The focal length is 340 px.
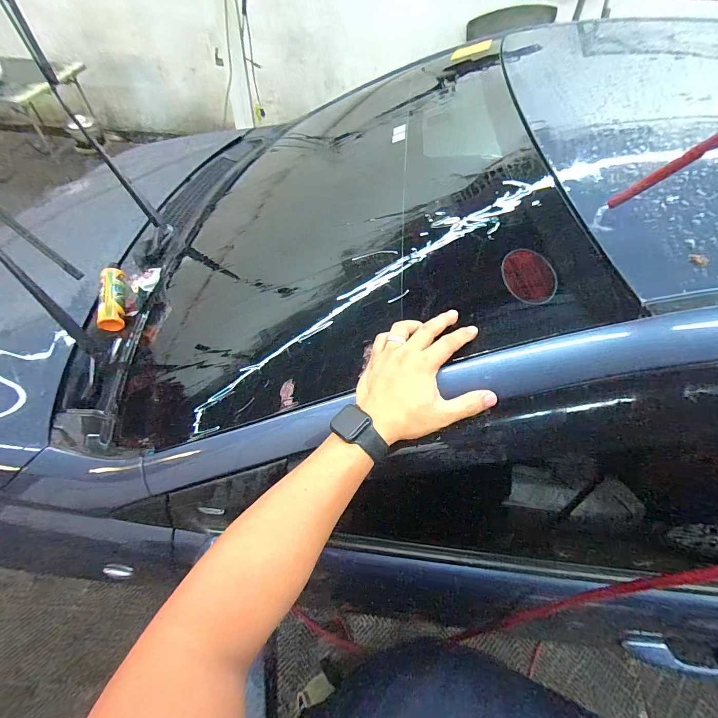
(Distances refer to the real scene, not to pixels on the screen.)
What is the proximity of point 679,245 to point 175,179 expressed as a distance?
1.365 m

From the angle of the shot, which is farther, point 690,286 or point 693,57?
point 693,57

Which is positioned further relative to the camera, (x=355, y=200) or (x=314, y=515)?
(x=355, y=200)

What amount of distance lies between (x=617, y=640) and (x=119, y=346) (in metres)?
1.146

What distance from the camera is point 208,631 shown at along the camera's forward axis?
0.258m

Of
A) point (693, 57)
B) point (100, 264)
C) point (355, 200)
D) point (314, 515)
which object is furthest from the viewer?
point (355, 200)

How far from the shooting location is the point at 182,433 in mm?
937

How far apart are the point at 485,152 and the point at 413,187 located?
13.6 cm

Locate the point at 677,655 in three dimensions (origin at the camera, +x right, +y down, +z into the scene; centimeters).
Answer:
(55.9, 52.0, 60.3)

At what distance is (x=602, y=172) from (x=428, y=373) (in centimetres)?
39.8

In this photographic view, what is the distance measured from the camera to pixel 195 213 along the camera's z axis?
1140mm

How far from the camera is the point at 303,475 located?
347 millimetres

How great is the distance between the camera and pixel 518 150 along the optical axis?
0.564 m

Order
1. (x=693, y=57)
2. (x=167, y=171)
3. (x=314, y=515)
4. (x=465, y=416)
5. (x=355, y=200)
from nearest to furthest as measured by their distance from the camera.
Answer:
(x=314, y=515) → (x=465, y=416) → (x=693, y=57) → (x=167, y=171) → (x=355, y=200)

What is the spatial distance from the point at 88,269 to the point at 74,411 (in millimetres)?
450

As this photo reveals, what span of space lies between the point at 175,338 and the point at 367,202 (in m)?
1.835

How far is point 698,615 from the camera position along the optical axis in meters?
0.629

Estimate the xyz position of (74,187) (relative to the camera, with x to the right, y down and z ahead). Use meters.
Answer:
(-1.264, -0.760, 1.526)

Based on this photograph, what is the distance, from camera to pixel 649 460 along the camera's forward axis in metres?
0.526

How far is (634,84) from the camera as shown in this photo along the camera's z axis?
599mm

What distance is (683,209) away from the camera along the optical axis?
1.370 feet

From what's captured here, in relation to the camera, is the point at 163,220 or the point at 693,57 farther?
the point at 163,220

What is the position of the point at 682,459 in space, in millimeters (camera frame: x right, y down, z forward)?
(478, 149, 508)
